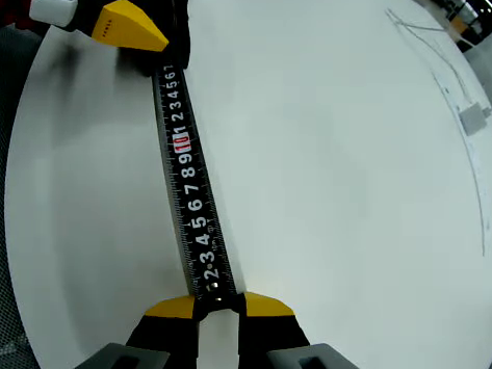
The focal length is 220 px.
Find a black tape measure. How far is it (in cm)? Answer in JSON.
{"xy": [208, 272], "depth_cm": 11.1}
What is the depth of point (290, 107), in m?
0.154
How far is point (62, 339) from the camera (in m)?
0.110
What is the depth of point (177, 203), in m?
0.121
